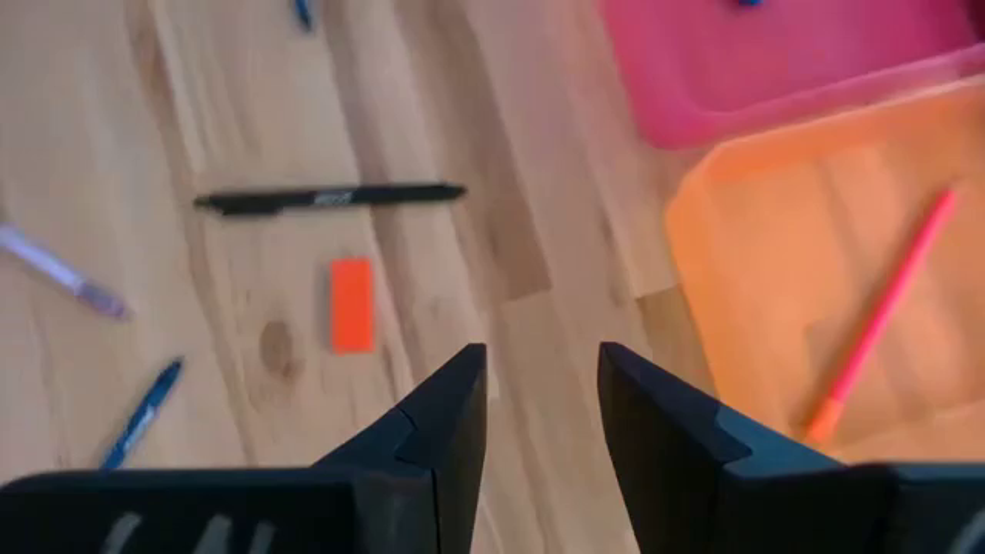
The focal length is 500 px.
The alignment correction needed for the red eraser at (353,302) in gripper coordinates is 9.3 cm left and 5.4 cm down.
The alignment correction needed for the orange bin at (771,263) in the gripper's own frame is 15.2 cm right and 4.1 cm down.
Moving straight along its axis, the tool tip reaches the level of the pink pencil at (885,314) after 17.3 cm.
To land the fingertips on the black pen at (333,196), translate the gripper 10.5 cm left, 0.1 cm up and 18.1 cm forward.
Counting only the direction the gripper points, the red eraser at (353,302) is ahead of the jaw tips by 15.8 cm.
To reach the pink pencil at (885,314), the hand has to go right.
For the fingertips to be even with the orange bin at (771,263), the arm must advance 18.8 cm.
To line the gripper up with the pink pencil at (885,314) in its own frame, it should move 21.8 cm right and 6.8 cm down.
